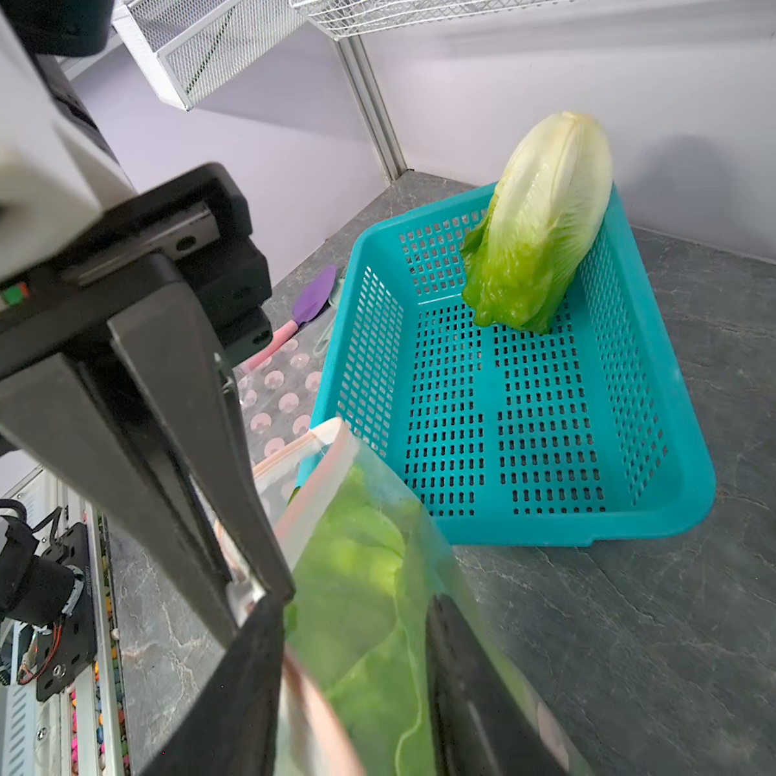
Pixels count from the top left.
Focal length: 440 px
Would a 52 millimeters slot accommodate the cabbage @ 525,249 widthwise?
no
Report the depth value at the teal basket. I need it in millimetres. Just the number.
390
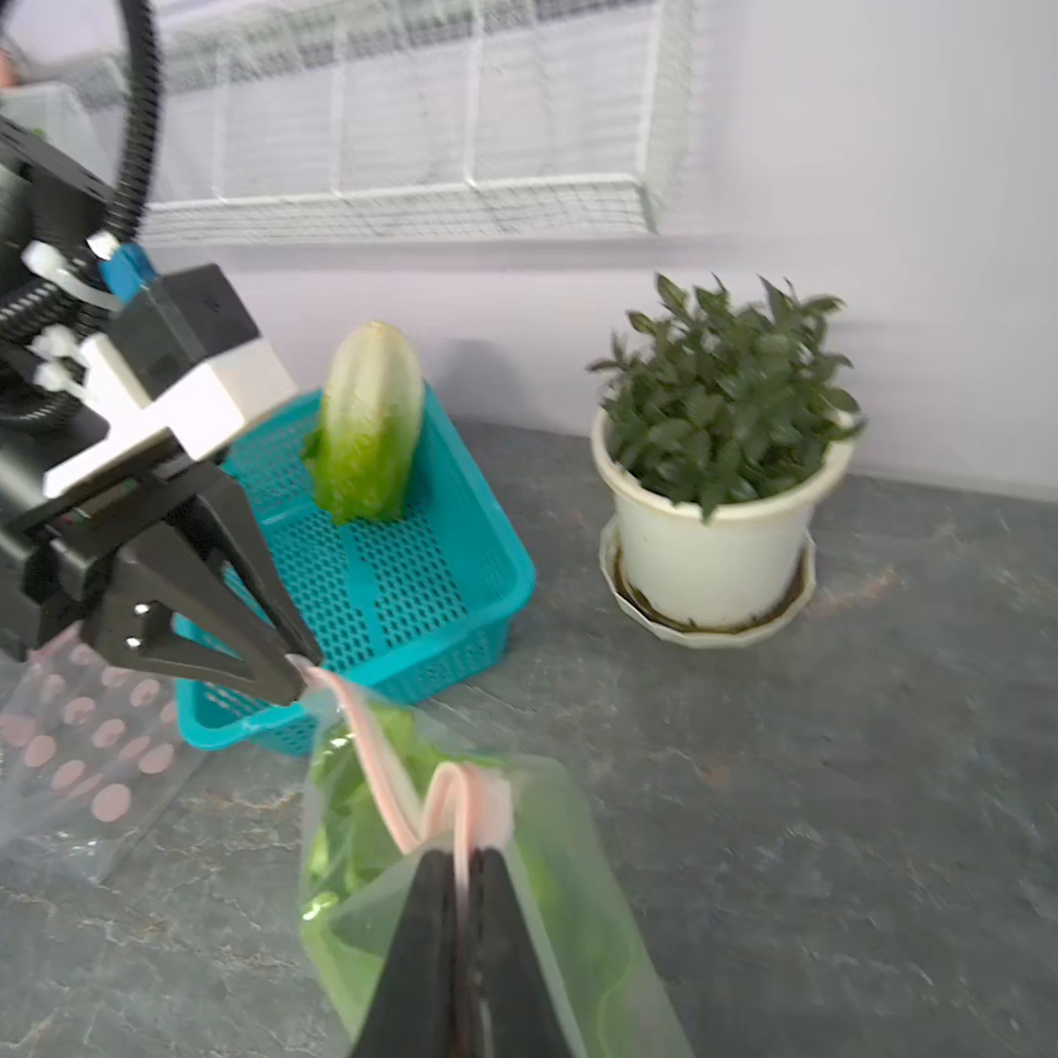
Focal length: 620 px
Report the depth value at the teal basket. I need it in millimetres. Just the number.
584
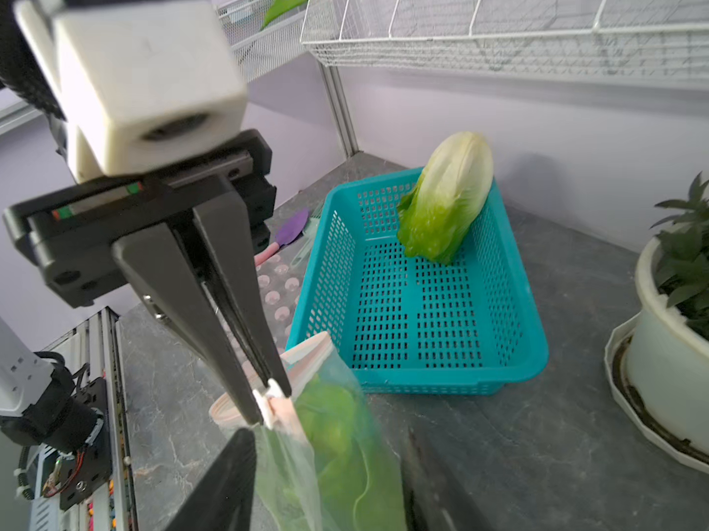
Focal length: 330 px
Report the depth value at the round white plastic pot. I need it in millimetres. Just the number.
248
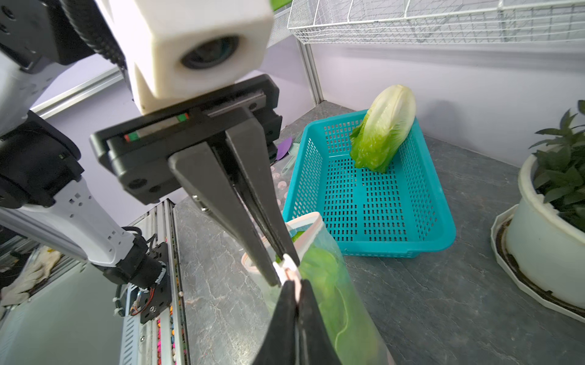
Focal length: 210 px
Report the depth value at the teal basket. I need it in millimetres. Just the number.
430
